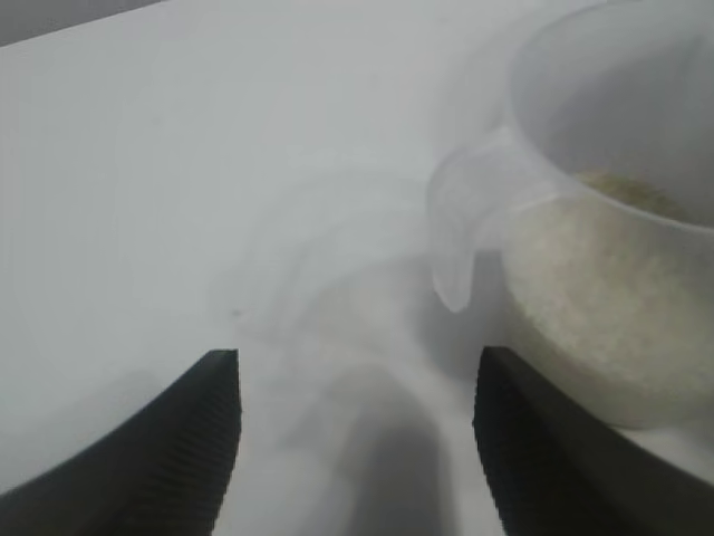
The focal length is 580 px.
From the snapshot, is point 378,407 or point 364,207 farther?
point 364,207

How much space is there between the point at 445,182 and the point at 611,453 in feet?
0.47

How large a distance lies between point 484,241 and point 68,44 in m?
0.26

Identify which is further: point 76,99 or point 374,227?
point 76,99

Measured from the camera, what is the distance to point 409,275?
0.19 metres

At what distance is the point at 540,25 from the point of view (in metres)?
0.28

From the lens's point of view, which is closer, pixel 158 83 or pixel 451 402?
pixel 451 402

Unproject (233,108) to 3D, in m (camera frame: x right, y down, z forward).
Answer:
(-0.059, -0.065, 0.261)

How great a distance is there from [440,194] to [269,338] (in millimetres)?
80

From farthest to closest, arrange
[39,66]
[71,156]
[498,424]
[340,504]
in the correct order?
[39,66], [71,156], [340,504], [498,424]

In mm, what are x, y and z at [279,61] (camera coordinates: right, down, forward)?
(-41, -94, 283)

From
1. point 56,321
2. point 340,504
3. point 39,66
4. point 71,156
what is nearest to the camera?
point 340,504

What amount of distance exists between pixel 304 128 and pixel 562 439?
18.8 centimetres

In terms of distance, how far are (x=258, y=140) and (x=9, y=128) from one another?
0.406ft

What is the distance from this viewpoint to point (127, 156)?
0.25 metres

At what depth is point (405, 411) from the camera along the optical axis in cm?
15.8

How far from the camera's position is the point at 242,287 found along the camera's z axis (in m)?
0.19

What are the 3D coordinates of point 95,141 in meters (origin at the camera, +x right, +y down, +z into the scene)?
(-0.119, -0.050, 0.257)

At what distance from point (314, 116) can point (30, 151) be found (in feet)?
0.42

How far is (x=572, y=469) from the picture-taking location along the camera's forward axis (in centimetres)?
7.6

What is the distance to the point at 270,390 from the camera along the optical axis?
0.548 ft

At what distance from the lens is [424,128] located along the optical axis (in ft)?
0.77

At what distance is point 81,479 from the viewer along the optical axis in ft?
0.24
